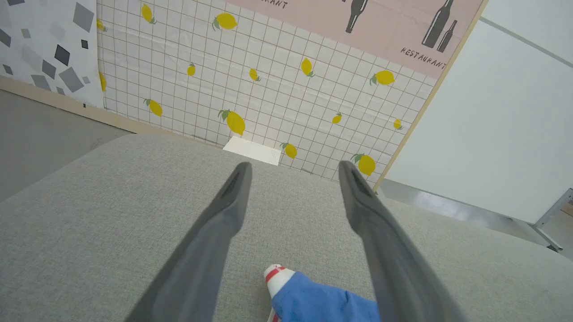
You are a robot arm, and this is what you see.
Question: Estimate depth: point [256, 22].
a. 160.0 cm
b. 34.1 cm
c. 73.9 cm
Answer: c.

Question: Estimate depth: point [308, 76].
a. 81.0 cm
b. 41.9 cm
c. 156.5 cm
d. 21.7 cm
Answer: a.

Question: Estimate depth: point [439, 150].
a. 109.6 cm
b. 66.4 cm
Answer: a.

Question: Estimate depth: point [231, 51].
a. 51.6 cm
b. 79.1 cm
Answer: b.

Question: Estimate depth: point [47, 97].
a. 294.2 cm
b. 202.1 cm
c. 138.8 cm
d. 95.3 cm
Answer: d.

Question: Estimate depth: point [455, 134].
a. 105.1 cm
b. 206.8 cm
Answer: a.

